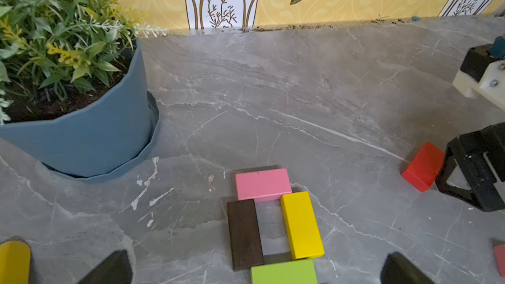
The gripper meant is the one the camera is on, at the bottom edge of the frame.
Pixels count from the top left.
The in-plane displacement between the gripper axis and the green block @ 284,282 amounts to 1.2 in to the right and 5.6 in down.
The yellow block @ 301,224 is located 7.3 in from the end effector's fingertips.
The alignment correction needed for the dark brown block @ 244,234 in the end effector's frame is 0.3 in to the left and 4.8 in down.
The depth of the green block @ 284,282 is 9.3 in.
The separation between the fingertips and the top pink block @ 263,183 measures 7.6 in.
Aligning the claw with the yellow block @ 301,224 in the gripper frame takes 2.0 in to the right and 4.8 in down.
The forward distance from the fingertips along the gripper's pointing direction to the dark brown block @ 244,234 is 4.6 in.
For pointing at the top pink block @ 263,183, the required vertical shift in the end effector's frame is down.
